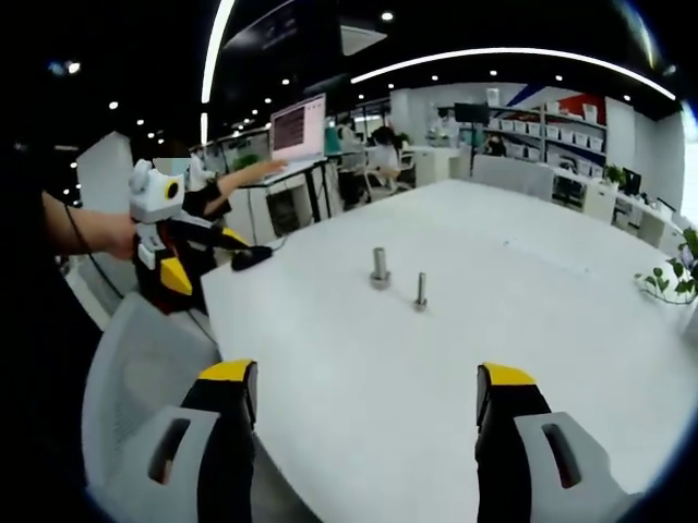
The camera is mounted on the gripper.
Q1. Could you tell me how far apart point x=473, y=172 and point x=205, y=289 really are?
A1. 120.8 centimeters.

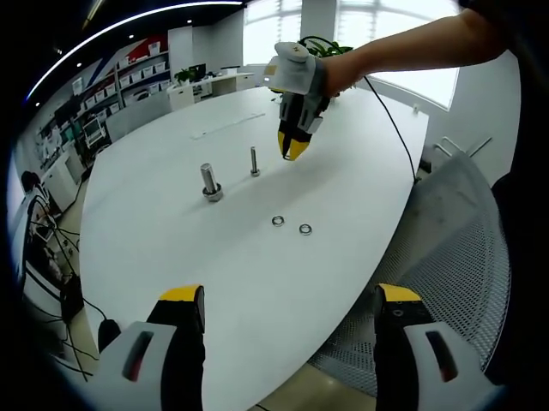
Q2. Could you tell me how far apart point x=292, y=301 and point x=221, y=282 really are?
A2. 9.1 centimeters.

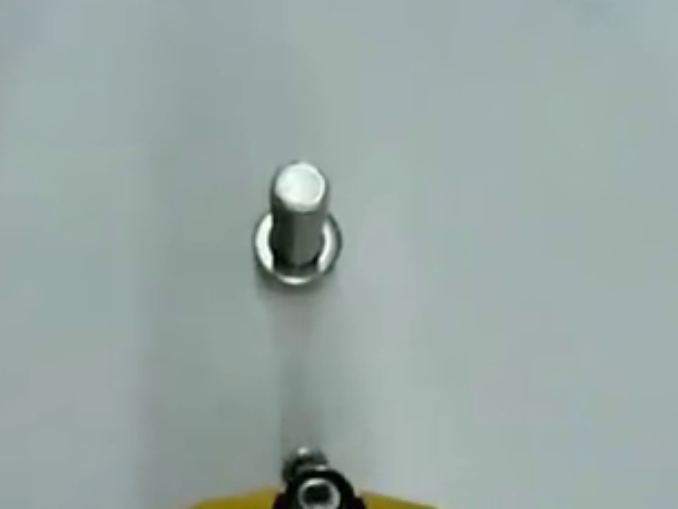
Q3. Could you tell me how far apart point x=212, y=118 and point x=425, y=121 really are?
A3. 10.9 centimeters.

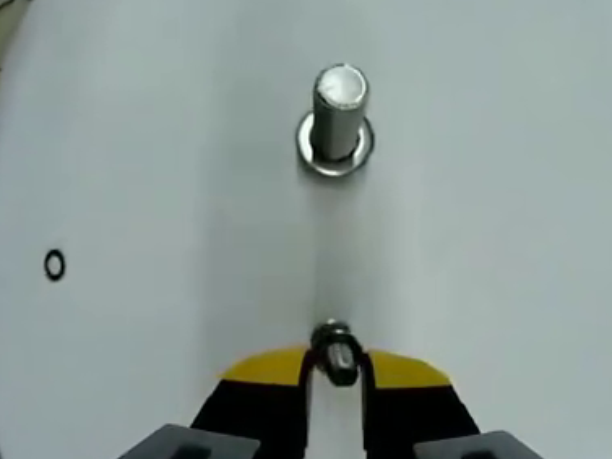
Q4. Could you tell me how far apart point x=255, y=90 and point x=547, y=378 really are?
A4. 23.3 centimeters.

